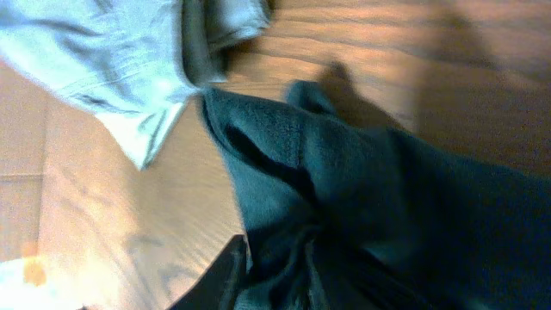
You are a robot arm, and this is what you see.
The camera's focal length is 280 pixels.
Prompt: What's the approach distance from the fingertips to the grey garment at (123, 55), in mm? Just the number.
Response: 174

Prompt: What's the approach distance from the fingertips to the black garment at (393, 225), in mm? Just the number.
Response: 25

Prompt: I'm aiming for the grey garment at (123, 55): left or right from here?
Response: left

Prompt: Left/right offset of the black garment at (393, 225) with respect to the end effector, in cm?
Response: 5 right

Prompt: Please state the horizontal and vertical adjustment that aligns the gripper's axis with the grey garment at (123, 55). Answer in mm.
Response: 127 left and 49 up

